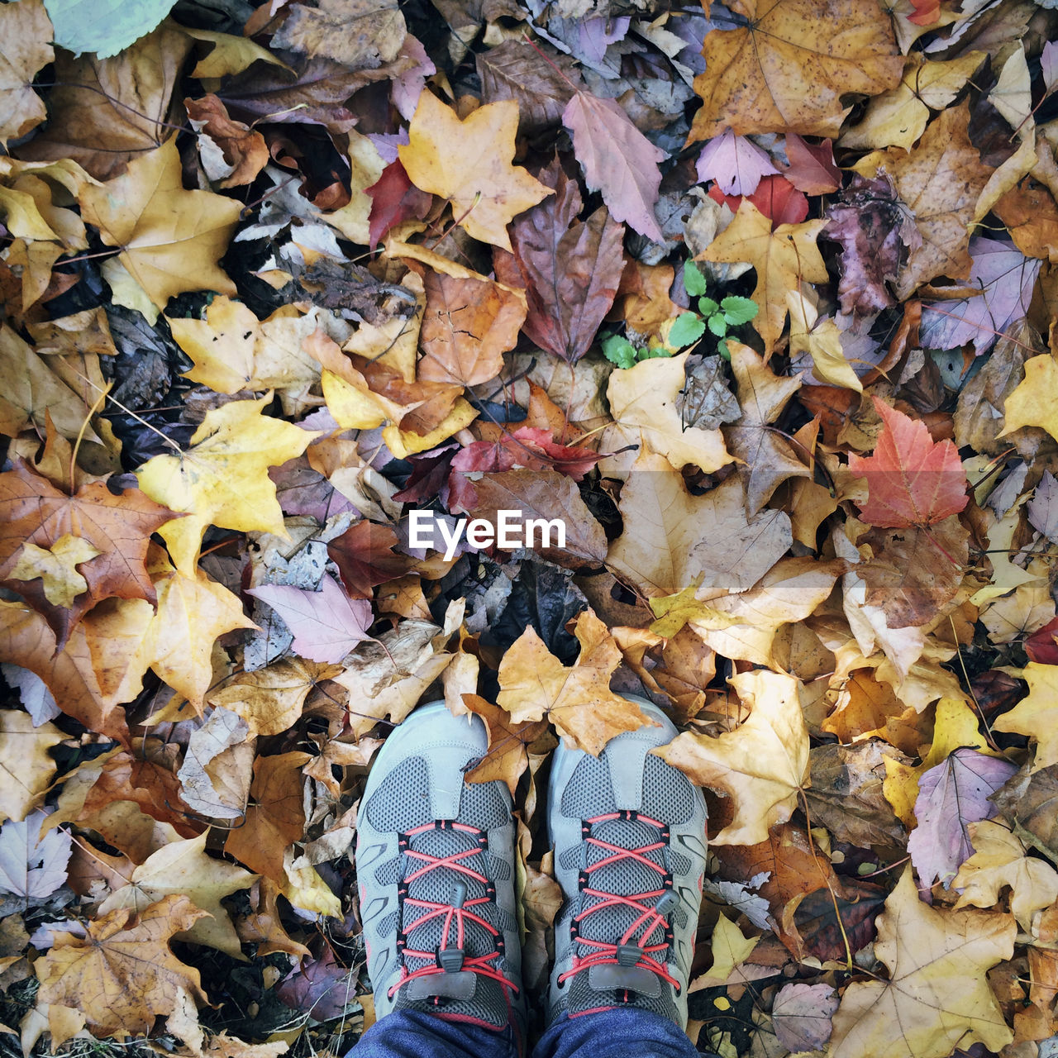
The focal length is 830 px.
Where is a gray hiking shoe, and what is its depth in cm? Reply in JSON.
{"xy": [624, 876], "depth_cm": 56.3}
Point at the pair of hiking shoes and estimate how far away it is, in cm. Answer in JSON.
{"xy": [476, 871], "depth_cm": 56.3}
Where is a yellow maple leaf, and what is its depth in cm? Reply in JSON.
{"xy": [751, 758], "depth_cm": 52.7}
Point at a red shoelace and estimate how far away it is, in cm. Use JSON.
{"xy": [628, 899], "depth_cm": 55.7}
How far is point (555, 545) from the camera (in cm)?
52.9
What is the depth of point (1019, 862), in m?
0.538
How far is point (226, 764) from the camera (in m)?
0.549
